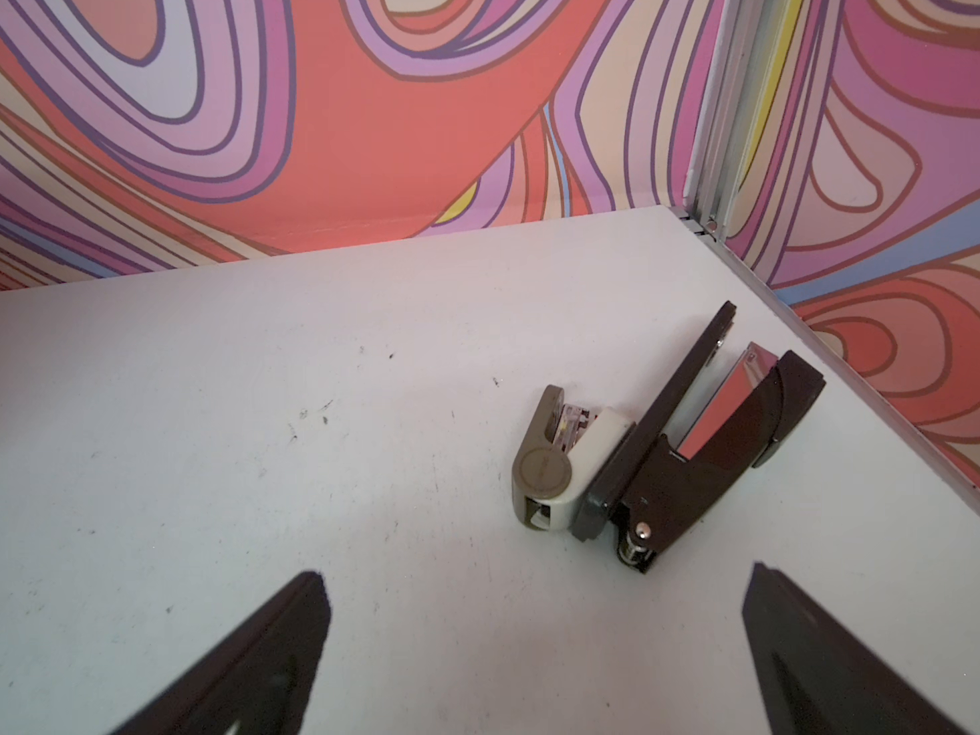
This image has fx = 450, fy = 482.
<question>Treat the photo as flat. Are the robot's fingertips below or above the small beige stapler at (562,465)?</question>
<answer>below</answer>
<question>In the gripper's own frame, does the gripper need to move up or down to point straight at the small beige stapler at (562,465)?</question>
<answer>down</answer>
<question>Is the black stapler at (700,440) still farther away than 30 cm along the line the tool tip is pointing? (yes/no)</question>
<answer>no</answer>
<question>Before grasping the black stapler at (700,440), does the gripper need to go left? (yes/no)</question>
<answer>no</answer>
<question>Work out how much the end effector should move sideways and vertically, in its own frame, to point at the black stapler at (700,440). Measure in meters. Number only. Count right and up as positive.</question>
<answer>0.074, -0.051</answer>
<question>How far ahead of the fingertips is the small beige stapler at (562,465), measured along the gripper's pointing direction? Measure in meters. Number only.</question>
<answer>0.091</answer>
